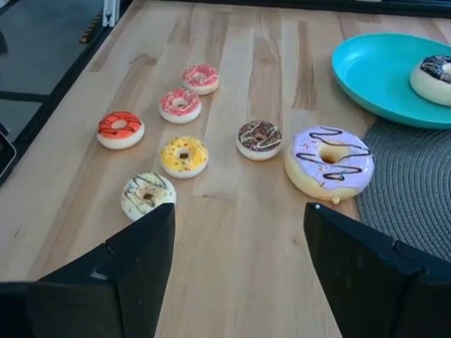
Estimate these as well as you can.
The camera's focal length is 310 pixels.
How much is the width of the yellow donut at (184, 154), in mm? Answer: Roughly 46 millimeters.
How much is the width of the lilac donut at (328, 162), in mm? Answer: Roughly 76 millimeters.
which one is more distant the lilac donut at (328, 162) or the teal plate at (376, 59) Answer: That's the teal plate.
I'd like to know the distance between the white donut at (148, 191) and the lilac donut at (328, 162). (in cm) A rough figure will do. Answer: Around 18 centimeters, point to point.
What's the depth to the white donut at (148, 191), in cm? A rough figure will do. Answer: Estimated at 27 centimeters.
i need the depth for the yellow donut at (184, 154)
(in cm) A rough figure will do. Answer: Roughly 31 centimeters.
